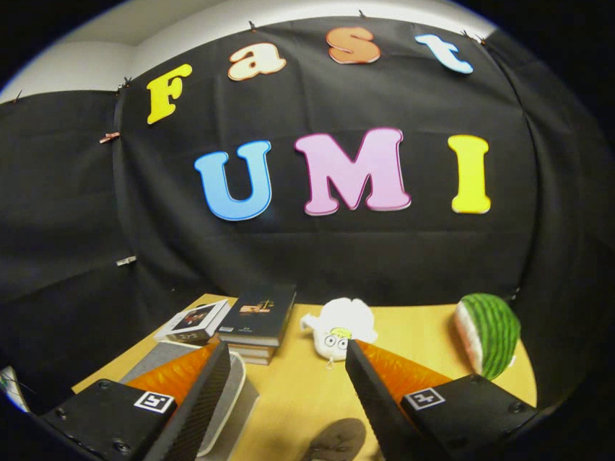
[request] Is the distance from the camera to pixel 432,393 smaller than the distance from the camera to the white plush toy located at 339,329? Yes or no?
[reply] Yes.
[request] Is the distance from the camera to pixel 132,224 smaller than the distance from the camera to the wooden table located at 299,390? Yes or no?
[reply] No.
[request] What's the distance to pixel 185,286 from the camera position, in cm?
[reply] 100.5 cm.
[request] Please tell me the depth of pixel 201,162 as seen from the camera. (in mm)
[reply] 876 mm.
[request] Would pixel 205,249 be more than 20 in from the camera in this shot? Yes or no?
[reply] Yes.
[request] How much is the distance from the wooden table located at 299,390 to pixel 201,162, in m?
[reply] 0.968 m.
